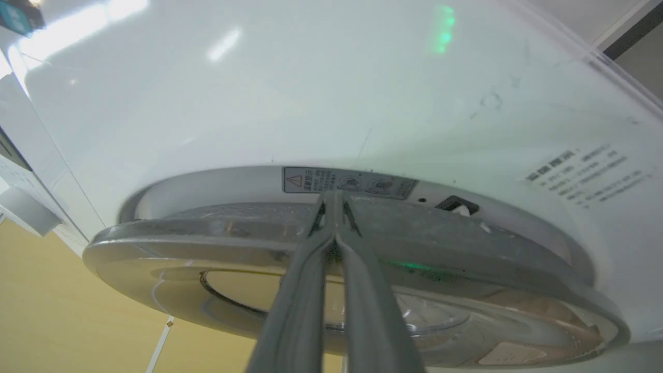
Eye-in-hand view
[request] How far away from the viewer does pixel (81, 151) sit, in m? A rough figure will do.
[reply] 0.15
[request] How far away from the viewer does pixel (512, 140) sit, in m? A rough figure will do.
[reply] 0.10
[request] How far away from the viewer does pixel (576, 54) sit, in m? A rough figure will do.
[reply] 0.08
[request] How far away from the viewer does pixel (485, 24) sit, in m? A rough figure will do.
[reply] 0.07
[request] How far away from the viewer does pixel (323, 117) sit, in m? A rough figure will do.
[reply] 0.10
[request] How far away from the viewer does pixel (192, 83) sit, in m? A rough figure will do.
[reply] 0.10
